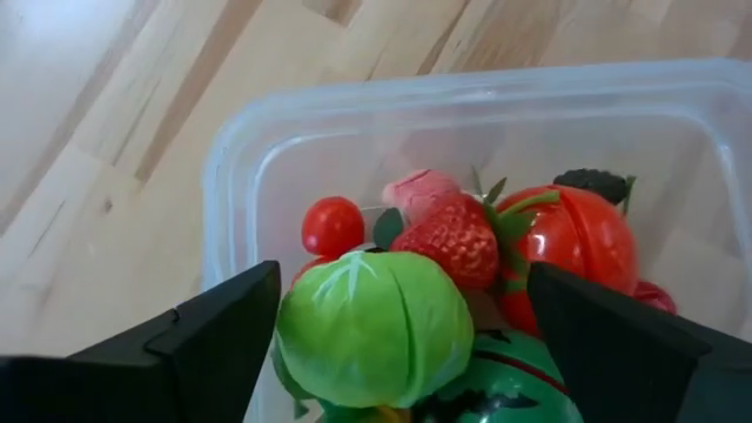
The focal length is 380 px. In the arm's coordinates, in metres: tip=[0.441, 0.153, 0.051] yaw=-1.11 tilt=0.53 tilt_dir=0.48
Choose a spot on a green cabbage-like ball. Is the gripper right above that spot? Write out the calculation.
Green cabbage-like ball: pixel (374, 321)
Where the gripper would land: (414, 281)
Error right in the image: about -0.011 m
Error up in the image: about -0.009 m
Image right, in the arm's axes = (cos(yaw), sin(yaw)) = (cos(-1.11), sin(-1.11)) = (0.445, -0.896)
Image up, in the arm's axes = (-sin(yaw), cos(yaw)) = (0.896, 0.445)
Move = error right * image right + error up * image up = -0.011 * (0.445, -0.896) + (-0.009) * (0.896, 0.445) = (-0.013, 0.006) m
Target = tip + move = (0.441, 0.153) + (-0.013, 0.006) = (0.428, 0.159) m
Length of the move = sqrt((-0.013)^2 + 0.006^2) = 0.014 m
Lined up (within 0.02 m)? 0.014 < 0.02, so yes
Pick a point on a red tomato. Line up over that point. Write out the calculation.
Red tomato: pixel (333, 234)
Where the gripper would land: (414, 281)
Error right in the image: about -0.028 m
Error up in the image: about 0.018 m
Image right, in the arm's axes = (cos(yaw), sin(yaw)) = (cos(-1.11), sin(-1.11)) = (0.445, -0.896)
Image up, in the arm's axes = (-sin(yaw), cos(yaw)) = (0.896, 0.445)
Move = error right * image right + error up * image up = -0.028 * (0.445, -0.896) + 0.018 * (0.896, 0.445) = (0.004, 0.033) m
Target = tip + move = (0.441, 0.153) + (0.004, 0.033) = (0.445, 0.186) m
Length of the move = sqrt(0.004^2 + 0.033^2) = 0.033 m
Already lined up (within 0.02 m)? 0.033 >= 0.02, so no
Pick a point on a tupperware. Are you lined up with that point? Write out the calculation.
Tupperware: pixel (649, 121)
Where the gripper would land: (414, 281)
Error right in the image: about 0.116 m
Error up in the image: about 0.073 m
Image right, in the arm's axes = (cos(yaw), sin(yaw)) = (cos(-1.11), sin(-1.11)) = (0.445, -0.896)
Image up, in the arm's axes = (-sin(yaw), cos(yaw)) = (0.896, 0.445)
Move = error right * image right + error up * image up = 0.116 * (0.445, -0.896) + 0.073 * (0.896, 0.445) = (0.117, -0.071) m
Target = tip + move = (0.441, 0.153) + (0.117, -0.071) = (0.558, 0.082) m
Length of the move = sqrt(0.117^2 + (-0.071)^2) = 0.137 m
Lined up (within 0.02 m)? 0.137 >= 0.02, so no
